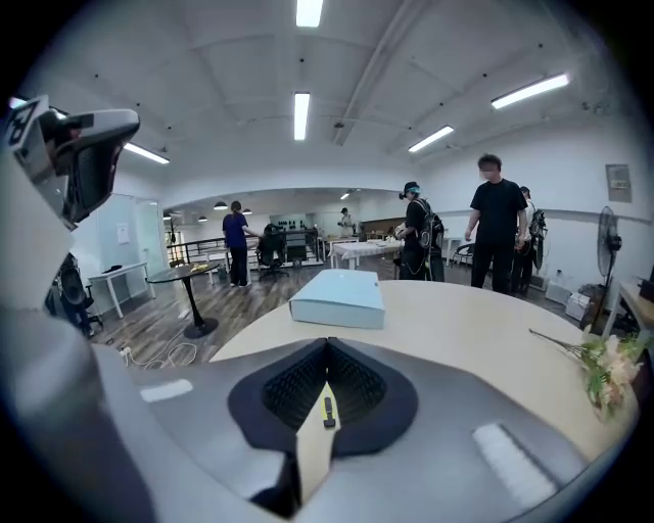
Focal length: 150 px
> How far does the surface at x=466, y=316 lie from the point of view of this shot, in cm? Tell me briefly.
Roughly 34 cm from the viewpoint.
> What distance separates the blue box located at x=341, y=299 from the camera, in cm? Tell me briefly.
Looks like 37 cm.
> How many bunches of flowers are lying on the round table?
One bunch
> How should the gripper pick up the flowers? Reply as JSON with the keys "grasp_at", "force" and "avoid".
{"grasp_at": "the stems", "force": "gentle", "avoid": "squeezing the petals"}
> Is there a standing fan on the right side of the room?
Yes, there is.
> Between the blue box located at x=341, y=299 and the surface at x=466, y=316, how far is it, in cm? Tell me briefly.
Estimated: 37 cm.
